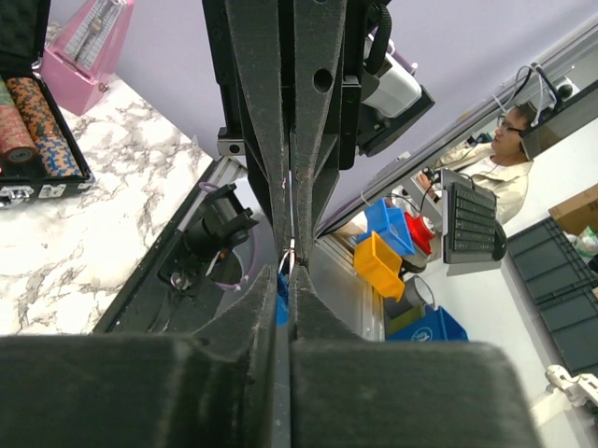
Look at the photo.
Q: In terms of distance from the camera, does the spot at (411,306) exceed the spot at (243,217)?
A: yes
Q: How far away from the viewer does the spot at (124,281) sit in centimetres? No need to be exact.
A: 52
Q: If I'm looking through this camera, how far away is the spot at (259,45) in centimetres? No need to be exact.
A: 15
